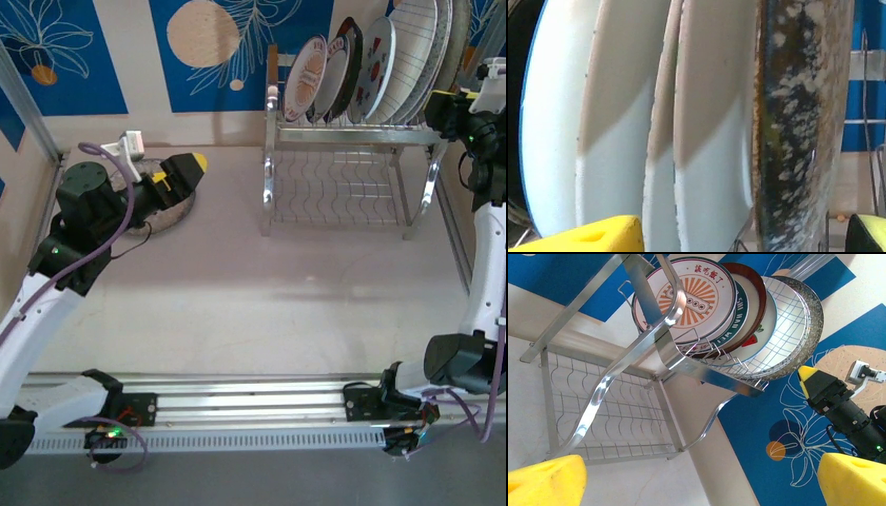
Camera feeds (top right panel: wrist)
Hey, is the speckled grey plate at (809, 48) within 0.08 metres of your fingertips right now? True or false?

True

